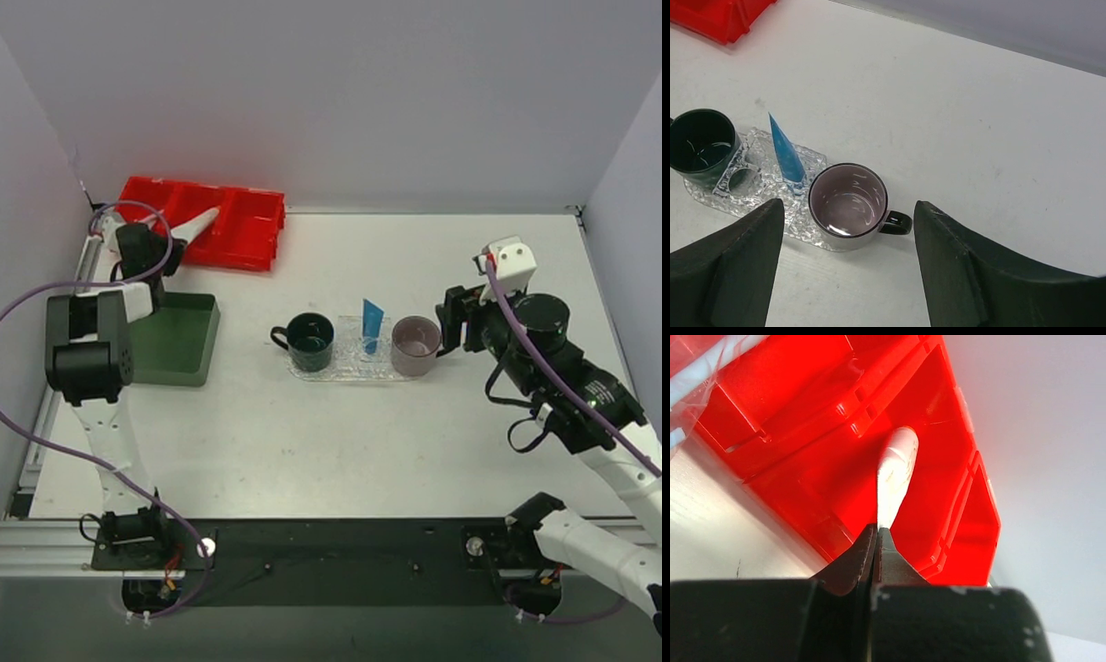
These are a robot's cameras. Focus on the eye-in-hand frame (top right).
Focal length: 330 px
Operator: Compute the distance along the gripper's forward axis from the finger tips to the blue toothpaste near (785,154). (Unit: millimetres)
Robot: 157 mm.
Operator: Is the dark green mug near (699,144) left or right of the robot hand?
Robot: Left.
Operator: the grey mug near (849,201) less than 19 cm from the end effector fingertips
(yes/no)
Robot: No.
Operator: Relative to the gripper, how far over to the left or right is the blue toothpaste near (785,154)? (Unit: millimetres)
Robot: 70 mm to the left.
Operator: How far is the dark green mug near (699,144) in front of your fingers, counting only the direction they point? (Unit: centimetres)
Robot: 23.9 cm.
